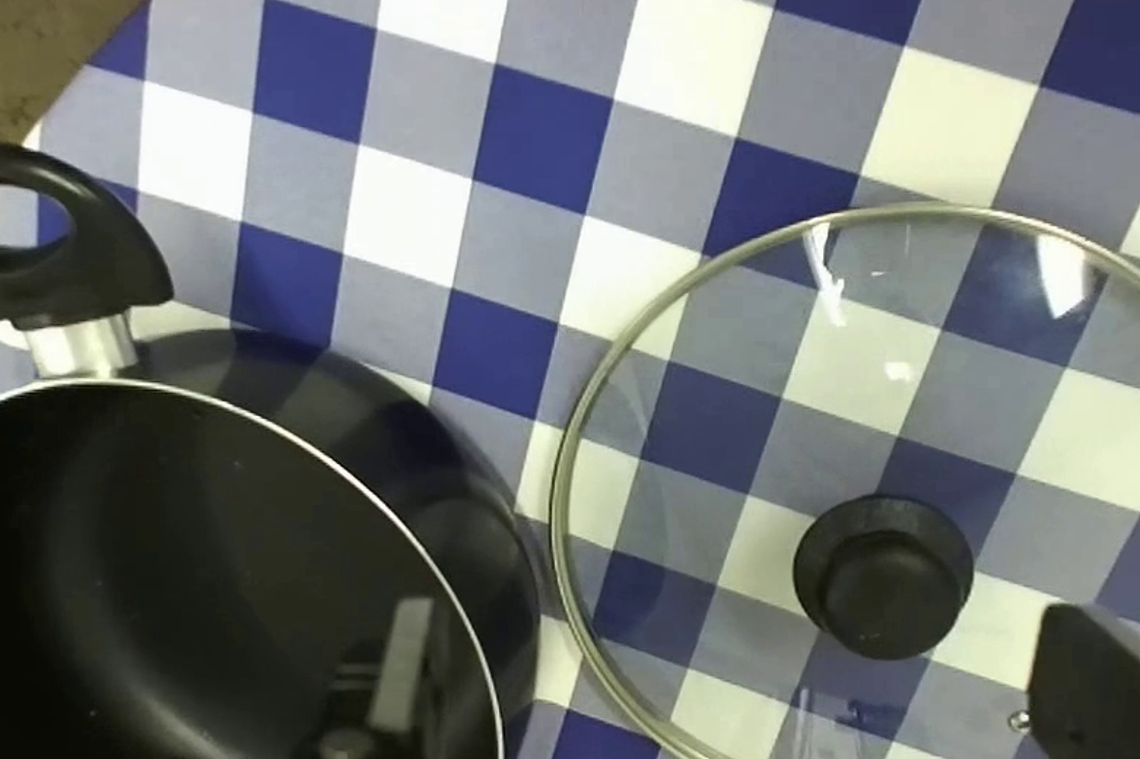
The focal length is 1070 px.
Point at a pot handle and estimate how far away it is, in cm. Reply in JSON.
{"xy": [62, 285], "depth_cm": 33.8}
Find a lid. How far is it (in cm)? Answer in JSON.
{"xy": [913, 434], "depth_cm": 38.6}
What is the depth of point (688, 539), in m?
0.42
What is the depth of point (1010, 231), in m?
0.35
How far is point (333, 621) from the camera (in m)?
0.48
